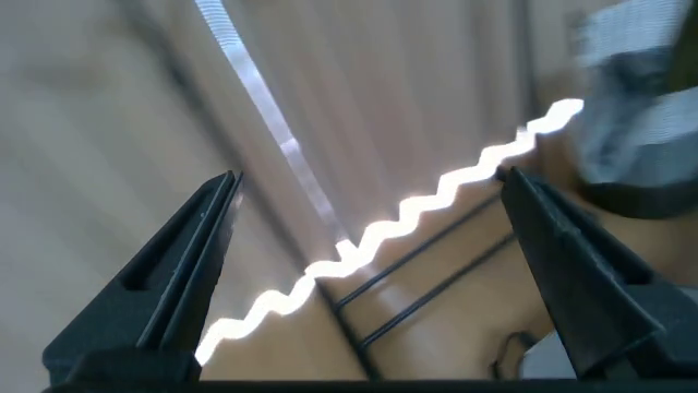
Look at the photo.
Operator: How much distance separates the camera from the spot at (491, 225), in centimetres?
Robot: 118.3 centimetres
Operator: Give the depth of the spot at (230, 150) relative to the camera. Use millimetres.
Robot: 997 millimetres
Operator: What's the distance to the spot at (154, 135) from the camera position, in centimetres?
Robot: 89.0 centimetres
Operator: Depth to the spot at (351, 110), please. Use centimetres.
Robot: 105.3 centimetres
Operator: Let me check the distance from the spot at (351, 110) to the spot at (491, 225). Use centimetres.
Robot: 59.4 centimetres
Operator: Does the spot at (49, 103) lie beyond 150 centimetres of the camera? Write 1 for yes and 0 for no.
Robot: 0
